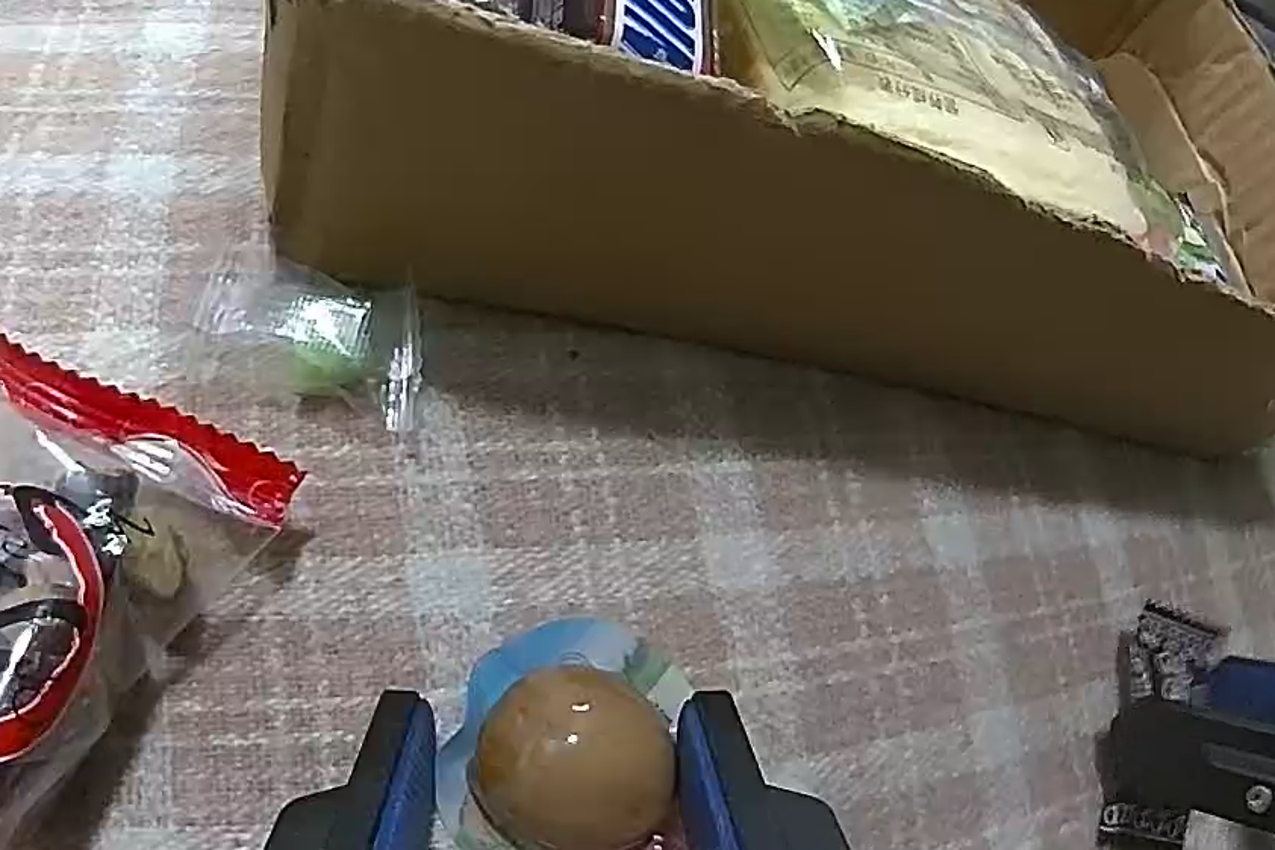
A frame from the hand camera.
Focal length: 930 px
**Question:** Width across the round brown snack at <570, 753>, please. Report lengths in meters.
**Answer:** Approximately 0.03 m.

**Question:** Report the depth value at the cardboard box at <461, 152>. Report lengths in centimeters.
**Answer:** I'd say 12 cm.

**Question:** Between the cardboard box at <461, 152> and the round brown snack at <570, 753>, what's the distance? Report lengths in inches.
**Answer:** About 3 in apart.

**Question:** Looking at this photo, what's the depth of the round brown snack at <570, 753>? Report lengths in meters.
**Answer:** Depth: 0.12 m.

